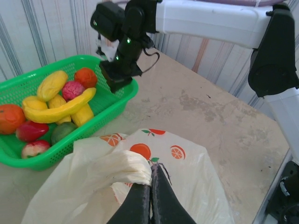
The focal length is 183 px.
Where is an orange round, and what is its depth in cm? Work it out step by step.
Position in the image: (9, 117)
Edges: (12, 104), (12, 133)
Size in pixels = 133 − 104 = 29 px
True size ≈ 7.3 cm
Distance = focal length × true size ÷ size in pixels = 183 × 7.3 ÷ 29 = 46.1 cm
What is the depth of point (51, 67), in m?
0.53
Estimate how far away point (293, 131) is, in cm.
31.4
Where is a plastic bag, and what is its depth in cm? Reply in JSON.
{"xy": [187, 177], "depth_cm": 37.2}
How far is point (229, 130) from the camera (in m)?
0.59
